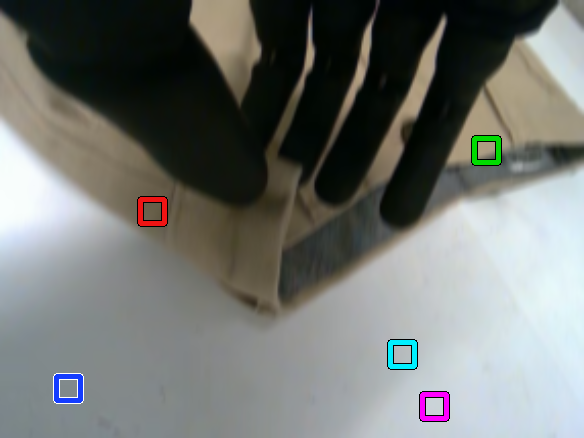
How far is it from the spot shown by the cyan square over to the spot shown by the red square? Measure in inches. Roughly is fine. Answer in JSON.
{"value_in": 5}
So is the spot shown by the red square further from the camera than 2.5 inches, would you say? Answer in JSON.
{"value": true}
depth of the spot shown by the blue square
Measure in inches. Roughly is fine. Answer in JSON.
{"value_in": 4}
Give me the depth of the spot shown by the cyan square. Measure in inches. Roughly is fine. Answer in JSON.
{"value_in": 6}
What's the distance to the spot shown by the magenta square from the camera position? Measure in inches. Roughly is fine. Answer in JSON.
{"value_in": 6}
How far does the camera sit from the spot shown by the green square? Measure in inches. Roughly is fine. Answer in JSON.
{"value_in": 10}
